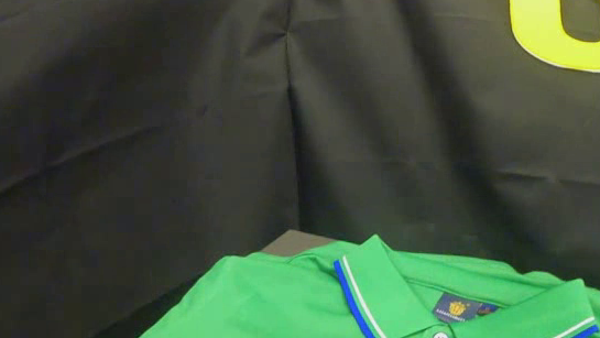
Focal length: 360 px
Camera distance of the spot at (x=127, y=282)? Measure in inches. ~25.5in
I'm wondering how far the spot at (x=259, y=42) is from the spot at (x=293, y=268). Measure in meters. ~0.628m
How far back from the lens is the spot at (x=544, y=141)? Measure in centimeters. ~62.9cm
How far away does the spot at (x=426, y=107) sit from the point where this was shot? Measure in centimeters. ~74.4cm
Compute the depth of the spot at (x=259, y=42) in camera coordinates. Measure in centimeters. ~74.4cm
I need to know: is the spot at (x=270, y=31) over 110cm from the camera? No
